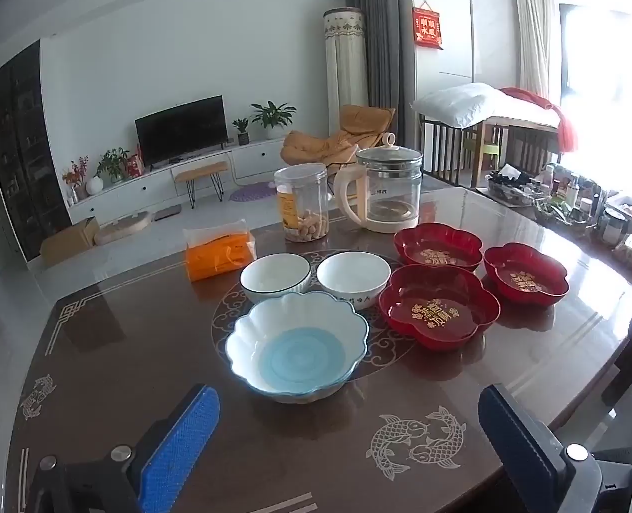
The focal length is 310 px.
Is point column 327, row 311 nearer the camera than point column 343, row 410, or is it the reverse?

Point column 343, row 410

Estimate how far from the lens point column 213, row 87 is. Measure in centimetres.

Roughly 245.1 cm

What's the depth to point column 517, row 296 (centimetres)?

Roughly 41.1 cm

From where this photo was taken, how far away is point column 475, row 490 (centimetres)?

Roughly 20.4 cm

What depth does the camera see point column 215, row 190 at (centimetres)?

Roughly 272.8 cm

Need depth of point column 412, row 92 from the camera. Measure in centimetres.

Roughly 225.5 cm

